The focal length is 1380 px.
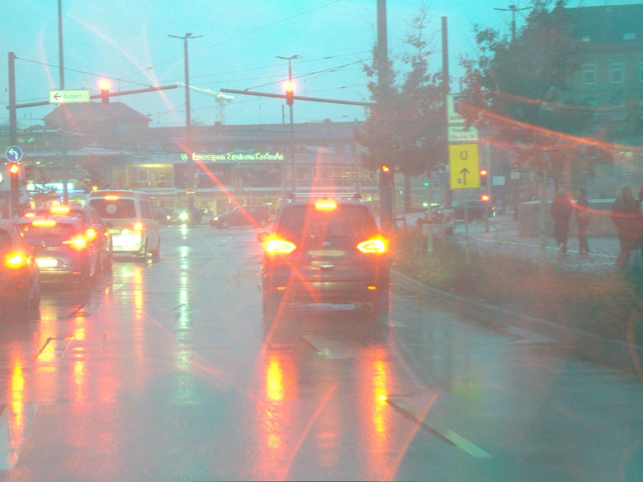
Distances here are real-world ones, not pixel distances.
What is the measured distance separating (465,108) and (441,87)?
5.10m

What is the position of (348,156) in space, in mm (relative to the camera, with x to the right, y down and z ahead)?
(525, -1637, 26991)

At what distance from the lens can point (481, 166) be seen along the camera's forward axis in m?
26.9

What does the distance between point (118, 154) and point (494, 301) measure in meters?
27.0

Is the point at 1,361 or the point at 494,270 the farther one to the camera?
the point at 494,270

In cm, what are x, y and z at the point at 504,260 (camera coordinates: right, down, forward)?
(355, 38, 2684)

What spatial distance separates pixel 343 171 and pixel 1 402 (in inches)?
399

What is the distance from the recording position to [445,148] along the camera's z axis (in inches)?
1059

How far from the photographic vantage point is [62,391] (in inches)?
2001

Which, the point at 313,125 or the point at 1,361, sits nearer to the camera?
the point at 1,361

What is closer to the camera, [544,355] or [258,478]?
[258,478]

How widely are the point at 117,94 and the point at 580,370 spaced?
28.6 m

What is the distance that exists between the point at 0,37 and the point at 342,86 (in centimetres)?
2649

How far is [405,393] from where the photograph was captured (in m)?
26.9

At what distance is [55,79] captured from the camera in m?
50.6

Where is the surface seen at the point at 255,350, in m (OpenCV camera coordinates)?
(-0.91, 1.50, 19.03)

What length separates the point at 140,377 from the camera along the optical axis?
51.4 m

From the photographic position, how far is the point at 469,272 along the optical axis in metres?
24.4

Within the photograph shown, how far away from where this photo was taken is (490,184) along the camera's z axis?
26.9m

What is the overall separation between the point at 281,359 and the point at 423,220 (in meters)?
8.60

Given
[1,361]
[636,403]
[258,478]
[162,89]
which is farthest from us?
[162,89]

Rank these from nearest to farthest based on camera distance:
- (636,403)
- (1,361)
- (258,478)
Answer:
(258,478), (1,361), (636,403)

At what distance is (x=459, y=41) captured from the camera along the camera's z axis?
1050 inches
